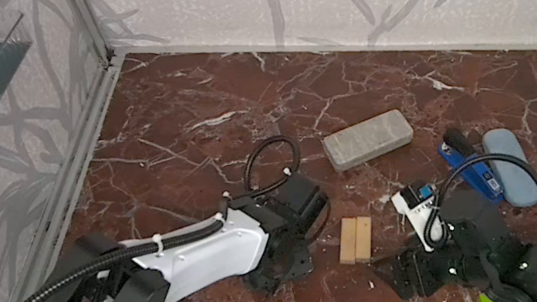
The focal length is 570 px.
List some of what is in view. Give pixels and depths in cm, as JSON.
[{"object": "wood block", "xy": [363, 232], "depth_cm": 95.6}, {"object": "wood block upright", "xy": [347, 232], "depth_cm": 95.3}, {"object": "grey stone brick", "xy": [347, 148], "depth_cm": 103.9}, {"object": "blue stapler", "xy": [481, 175], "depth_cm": 99.3}, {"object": "blue-grey oval case", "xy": [522, 187], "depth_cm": 99.7}]
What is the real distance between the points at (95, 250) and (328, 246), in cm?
51.3
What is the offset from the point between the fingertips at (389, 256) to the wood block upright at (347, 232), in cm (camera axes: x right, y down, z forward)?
-6.4, -1.4, 9.4
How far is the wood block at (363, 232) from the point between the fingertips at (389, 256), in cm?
10.5
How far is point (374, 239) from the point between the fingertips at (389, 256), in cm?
10.0
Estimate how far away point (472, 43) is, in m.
1.287
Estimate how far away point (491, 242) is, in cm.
67.4
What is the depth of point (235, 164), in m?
1.057
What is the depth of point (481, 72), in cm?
121.0
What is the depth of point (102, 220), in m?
0.984
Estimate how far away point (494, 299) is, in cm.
66.5
